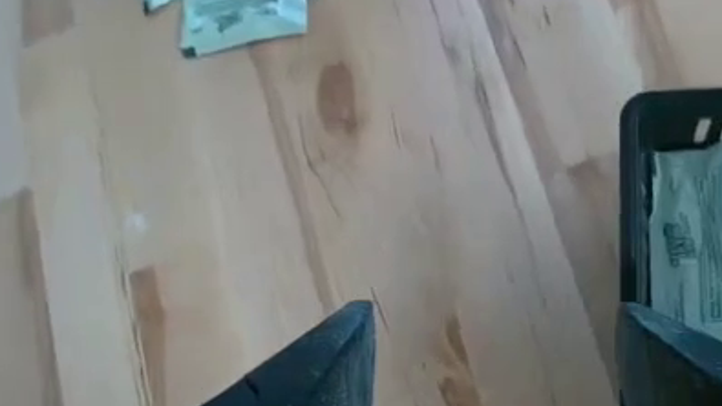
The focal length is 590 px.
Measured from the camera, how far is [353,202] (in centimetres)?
23.3

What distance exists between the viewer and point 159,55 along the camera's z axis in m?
0.28

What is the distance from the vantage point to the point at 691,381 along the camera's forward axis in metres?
0.07

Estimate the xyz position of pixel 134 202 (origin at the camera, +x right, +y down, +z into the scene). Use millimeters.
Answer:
(-96, 0, 274)

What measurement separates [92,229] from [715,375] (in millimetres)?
266

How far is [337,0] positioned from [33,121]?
0.523 feet

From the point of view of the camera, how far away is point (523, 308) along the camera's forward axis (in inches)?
7.89

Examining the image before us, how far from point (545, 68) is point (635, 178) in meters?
0.08

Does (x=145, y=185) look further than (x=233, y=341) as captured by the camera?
Yes

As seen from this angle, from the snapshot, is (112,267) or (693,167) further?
(112,267)

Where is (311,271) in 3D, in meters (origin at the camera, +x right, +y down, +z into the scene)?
(-0.018, 0.027, 0.235)

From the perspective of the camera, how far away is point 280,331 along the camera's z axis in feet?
0.77

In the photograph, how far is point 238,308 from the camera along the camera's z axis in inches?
9.64

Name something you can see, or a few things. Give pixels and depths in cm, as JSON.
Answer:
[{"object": "black tray", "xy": [638, 203], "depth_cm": 14.6}]

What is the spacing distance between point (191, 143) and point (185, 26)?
5.3 centimetres

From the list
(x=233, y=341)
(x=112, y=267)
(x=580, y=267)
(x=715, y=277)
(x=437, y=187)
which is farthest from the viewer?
(x=112, y=267)

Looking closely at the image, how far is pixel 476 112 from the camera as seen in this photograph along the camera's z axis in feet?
0.72

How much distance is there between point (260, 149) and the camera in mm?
253
